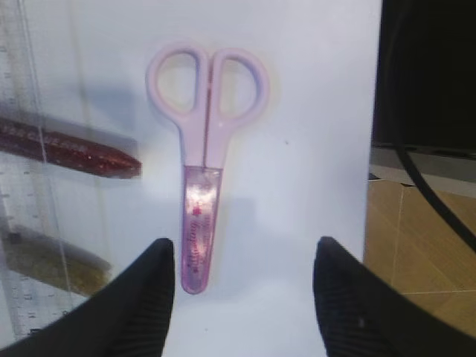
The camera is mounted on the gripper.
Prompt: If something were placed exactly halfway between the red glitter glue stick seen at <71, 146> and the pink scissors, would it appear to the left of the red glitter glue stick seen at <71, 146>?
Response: No.

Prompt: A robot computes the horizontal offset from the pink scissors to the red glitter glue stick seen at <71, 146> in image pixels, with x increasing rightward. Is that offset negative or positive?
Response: Negative.

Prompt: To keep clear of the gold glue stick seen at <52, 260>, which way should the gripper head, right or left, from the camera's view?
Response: Right.

